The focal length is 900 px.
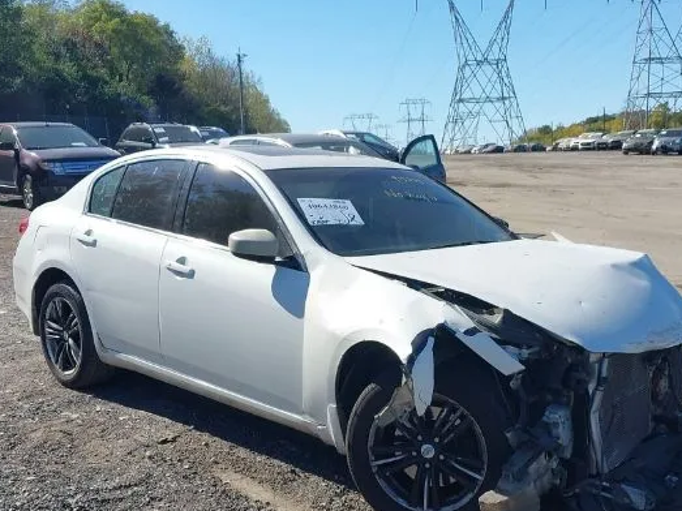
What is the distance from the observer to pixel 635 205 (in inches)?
800

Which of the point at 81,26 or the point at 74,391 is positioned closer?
the point at 74,391

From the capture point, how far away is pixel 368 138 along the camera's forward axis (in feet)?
78.5

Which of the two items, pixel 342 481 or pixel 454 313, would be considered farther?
pixel 342 481

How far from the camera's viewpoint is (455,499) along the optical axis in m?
3.99

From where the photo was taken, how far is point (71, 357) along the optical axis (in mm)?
6217

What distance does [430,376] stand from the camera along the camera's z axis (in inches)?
148

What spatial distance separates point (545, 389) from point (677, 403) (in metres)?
1.20

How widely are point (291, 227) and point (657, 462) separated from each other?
2.21 m

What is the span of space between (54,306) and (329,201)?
91.7 inches

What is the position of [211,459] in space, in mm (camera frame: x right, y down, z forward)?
(-712, 1130, 4992)

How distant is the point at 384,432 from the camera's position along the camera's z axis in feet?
13.5

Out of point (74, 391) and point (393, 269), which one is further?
point (74, 391)

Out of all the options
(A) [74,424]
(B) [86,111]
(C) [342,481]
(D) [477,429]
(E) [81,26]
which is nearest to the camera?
(D) [477,429]

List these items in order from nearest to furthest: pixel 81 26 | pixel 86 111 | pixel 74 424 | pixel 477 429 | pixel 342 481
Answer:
pixel 477 429
pixel 342 481
pixel 74 424
pixel 86 111
pixel 81 26

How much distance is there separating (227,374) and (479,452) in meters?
1.60

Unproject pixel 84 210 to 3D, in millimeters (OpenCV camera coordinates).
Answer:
(-1755, -305, 6298)

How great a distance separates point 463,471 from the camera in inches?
155

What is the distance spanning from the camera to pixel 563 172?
122 feet

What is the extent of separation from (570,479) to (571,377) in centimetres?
46

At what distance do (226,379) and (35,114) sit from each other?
3408 cm

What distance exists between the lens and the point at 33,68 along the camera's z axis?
37943 millimetres

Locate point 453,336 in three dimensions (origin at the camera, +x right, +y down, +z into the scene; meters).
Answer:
(0.49, 0.36, 3.92)
